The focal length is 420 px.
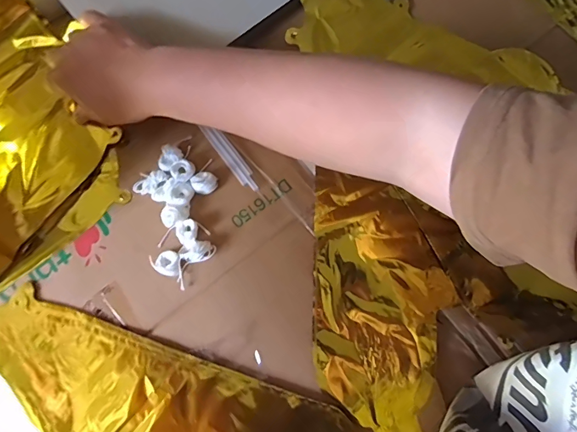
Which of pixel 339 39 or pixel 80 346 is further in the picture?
pixel 339 39

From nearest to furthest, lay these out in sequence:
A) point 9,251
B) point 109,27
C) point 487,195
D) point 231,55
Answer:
point 487,195 → point 231,55 → point 109,27 → point 9,251

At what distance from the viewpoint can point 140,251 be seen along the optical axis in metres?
0.389

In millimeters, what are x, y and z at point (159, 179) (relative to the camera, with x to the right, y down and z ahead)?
(-121, -34, 396)

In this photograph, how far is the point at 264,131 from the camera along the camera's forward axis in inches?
12.06

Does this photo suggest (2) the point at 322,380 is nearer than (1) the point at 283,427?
Yes

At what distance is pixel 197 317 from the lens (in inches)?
14.73

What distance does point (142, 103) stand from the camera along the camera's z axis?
337 millimetres

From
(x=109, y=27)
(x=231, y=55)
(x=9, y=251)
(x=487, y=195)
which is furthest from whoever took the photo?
(x=9, y=251)

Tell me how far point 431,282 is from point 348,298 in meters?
0.078

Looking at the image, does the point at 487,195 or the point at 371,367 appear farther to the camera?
the point at 371,367

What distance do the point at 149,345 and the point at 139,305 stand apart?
3.7cm

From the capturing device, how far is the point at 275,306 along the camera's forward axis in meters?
0.380

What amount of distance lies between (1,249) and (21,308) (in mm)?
62

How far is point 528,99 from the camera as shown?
0.745 ft

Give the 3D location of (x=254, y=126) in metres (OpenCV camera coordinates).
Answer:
(-0.025, -0.065, 0.307)

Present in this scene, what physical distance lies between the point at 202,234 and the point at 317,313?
4.99 inches

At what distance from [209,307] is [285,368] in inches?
3.37

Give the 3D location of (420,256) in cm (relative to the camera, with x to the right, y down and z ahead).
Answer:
(12.1, 3.7, 38.7)

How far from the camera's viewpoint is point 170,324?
0.373 meters

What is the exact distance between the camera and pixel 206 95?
311 millimetres

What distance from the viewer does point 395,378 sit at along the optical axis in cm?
36.9

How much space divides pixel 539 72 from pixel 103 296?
47.0cm
